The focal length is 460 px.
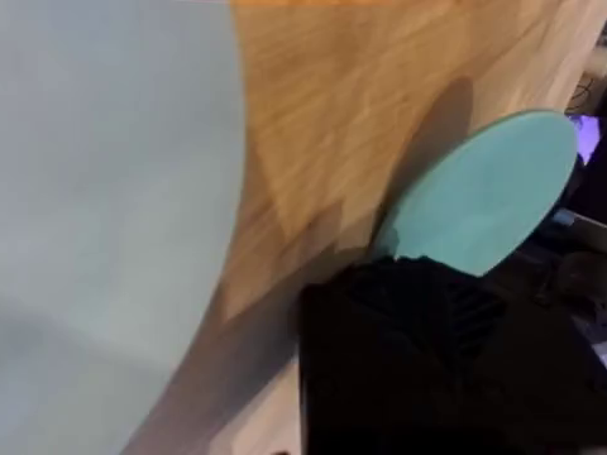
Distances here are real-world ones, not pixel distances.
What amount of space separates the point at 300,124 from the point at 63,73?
0.208 feet

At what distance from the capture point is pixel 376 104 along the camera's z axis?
0.140 meters

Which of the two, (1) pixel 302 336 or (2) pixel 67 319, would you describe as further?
(1) pixel 302 336

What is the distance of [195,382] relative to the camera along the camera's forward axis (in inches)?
4.64

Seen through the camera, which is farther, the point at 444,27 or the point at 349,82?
the point at 444,27

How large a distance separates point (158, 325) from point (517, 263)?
46.9 cm

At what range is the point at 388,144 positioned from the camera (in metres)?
0.163

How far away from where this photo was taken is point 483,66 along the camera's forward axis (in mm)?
227

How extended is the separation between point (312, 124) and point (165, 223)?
53 millimetres

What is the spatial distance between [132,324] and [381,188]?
0.377ft

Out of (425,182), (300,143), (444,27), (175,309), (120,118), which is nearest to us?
(120,118)

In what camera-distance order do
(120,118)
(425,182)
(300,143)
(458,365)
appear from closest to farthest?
(120,118) < (300,143) < (458,365) < (425,182)

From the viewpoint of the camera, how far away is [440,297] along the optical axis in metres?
0.162

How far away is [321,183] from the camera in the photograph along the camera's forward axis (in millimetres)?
131

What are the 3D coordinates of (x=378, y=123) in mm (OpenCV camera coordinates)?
(24, -33, 147)

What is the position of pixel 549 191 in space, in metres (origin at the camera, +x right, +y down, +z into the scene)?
(0.110, -0.016, 0.210)

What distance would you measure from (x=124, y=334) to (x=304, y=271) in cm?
7.6

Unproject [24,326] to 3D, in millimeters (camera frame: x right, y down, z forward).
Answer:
(-37, 13, 60)

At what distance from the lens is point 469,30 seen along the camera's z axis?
0.185m

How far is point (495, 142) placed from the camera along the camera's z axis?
180mm

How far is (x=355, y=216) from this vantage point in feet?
0.550

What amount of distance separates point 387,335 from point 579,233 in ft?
8.071

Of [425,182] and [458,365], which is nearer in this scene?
[458,365]
